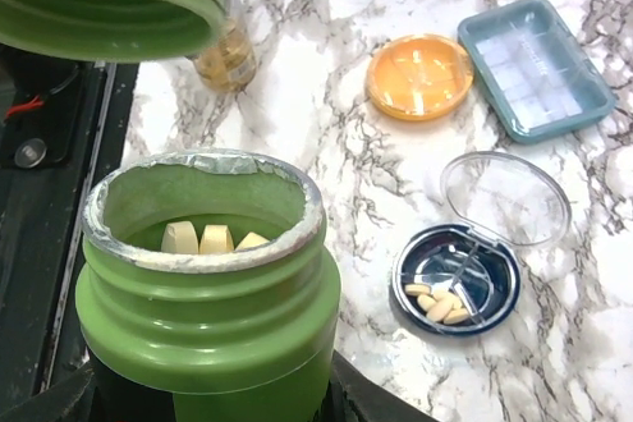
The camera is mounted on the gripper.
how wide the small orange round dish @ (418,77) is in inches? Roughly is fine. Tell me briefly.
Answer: roughly 3 inches
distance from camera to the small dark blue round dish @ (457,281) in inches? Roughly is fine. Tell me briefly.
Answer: Somewhere near 12 inches.
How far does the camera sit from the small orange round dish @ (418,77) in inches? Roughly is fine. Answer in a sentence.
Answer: The depth is 15 inches.
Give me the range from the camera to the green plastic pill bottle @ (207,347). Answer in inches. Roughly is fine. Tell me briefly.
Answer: Looks like 3 inches.
